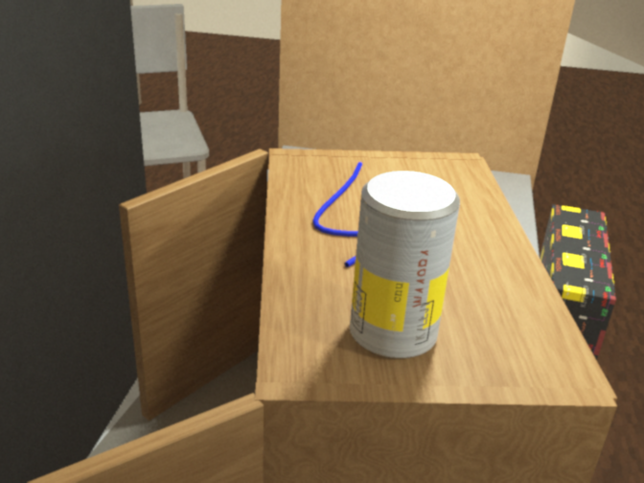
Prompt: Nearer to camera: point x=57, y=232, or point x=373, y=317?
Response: point x=373, y=317

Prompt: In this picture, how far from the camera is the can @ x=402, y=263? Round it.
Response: about 0.47 m

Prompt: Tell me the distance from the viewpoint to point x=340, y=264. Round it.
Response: about 0.63 m

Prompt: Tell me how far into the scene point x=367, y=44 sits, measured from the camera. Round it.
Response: about 1.41 m

